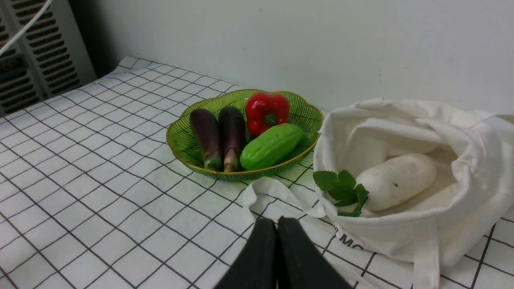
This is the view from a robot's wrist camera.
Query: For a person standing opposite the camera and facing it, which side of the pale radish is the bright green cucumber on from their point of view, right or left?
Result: Right
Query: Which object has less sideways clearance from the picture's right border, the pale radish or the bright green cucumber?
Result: The pale radish
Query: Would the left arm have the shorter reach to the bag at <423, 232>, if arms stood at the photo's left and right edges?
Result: No
